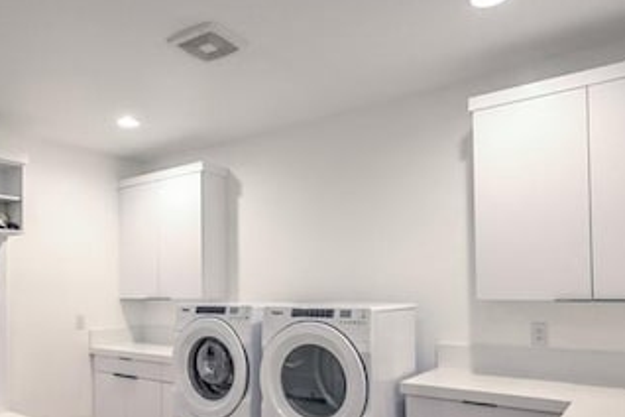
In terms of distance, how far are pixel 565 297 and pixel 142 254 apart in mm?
2969

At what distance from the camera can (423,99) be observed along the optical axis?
336 cm

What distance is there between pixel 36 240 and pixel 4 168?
58 centimetres

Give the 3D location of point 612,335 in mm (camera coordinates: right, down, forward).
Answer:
(1419, 641, 2696)

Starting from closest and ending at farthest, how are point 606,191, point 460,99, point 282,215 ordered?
point 606,191, point 460,99, point 282,215

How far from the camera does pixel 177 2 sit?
2.22 metres

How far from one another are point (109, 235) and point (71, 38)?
2.16 m

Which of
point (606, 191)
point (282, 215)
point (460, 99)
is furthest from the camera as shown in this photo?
point (282, 215)

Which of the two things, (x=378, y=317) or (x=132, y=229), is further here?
(x=132, y=229)

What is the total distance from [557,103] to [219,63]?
1.63 meters

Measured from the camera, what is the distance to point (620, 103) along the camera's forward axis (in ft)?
8.35

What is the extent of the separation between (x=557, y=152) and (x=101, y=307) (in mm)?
3411

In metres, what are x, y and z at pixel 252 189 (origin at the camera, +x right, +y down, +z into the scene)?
(-0.49, -0.12, 3.99)

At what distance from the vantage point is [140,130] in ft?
12.4

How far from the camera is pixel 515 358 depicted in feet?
9.34

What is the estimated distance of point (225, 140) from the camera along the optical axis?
13.6 ft

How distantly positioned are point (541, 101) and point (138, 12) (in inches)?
74.0

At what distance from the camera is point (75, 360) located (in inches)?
149

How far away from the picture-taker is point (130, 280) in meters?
4.13

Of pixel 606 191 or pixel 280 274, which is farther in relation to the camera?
pixel 280 274

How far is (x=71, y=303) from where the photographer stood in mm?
3844

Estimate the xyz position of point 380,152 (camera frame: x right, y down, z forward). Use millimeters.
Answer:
(392, -328, 3473)

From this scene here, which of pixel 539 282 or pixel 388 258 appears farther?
pixel 388 258
